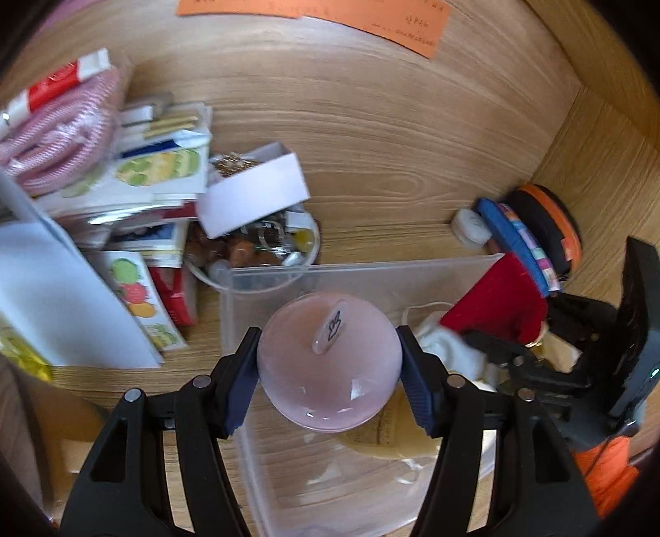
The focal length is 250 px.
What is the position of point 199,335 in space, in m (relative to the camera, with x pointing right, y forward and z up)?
(-0.106, 0.180, -0.055)

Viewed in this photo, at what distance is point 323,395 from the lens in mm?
79

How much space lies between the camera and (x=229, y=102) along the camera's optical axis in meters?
0.15

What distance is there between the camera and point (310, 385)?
7.9 centimetres

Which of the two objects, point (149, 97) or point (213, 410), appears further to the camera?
point (149, 97)

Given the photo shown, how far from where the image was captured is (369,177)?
254 millimetres

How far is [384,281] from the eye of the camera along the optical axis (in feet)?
0.61

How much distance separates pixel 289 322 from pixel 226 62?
17.7 cm

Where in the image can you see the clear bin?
(263,281)

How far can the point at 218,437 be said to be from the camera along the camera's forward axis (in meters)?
0.06

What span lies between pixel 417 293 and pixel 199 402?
0.663 ft

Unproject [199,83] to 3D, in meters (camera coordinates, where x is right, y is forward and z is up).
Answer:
(-0.094, 0.128, 0.131)

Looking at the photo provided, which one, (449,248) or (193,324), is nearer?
(193,324)

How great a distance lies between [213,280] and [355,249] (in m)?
0.17

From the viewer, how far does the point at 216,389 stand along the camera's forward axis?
0.07 m

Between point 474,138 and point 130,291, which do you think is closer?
point 130,291

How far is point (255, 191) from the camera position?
0.475 ft

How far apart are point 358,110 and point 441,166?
0.454 feet
